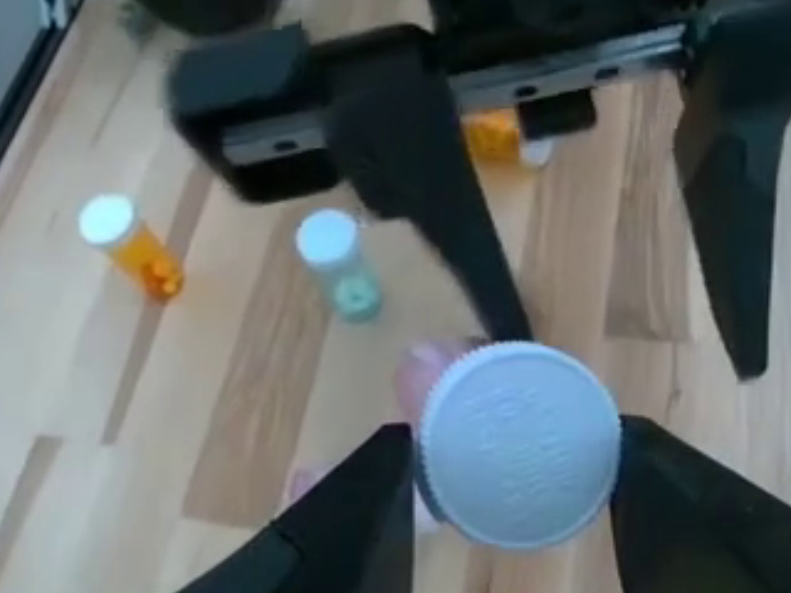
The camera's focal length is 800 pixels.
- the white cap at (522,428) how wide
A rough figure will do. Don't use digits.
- twenty-four millimetres
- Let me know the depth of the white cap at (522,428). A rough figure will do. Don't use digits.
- ninety-six millimetres
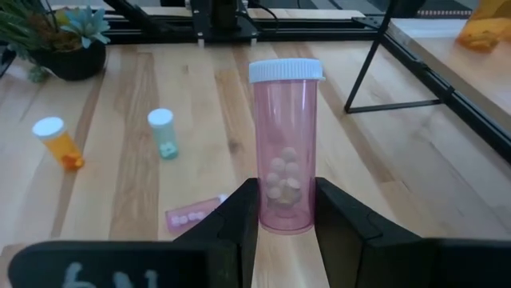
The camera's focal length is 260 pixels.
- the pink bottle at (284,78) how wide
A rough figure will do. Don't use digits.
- twenty-two millimetres
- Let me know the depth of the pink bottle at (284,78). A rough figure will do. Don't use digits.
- eighty-four millimetres
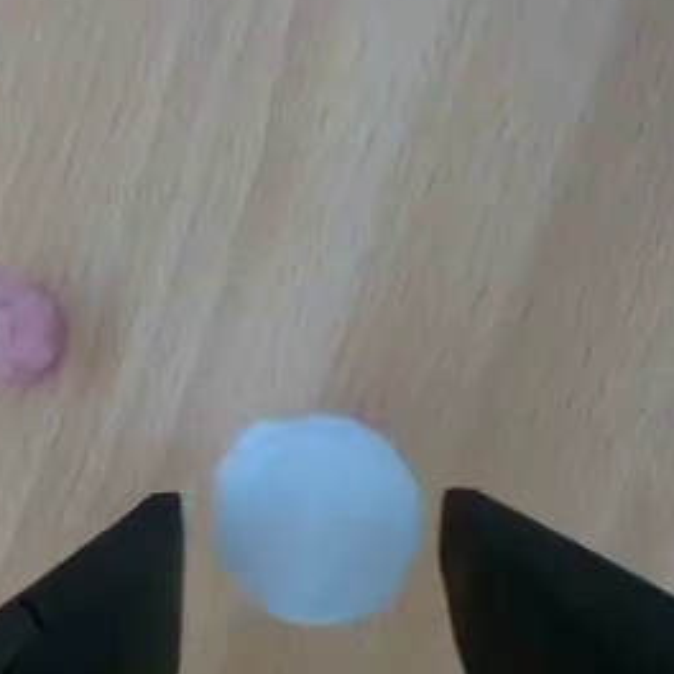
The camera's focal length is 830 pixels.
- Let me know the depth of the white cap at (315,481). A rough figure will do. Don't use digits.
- one hundred three millimetres
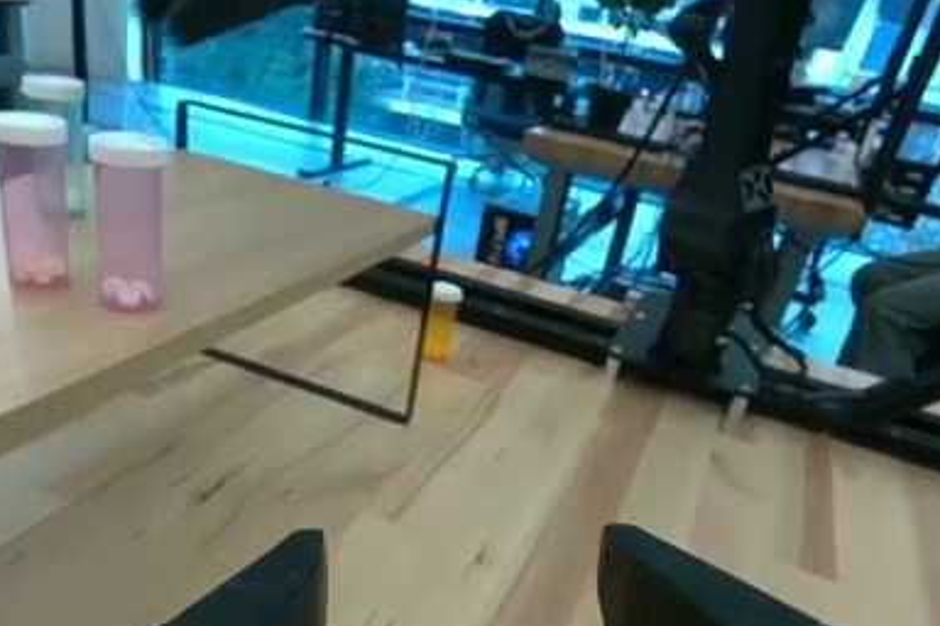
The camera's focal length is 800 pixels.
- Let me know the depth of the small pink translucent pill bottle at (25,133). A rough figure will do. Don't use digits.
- two hundred seventy-nine millimetres
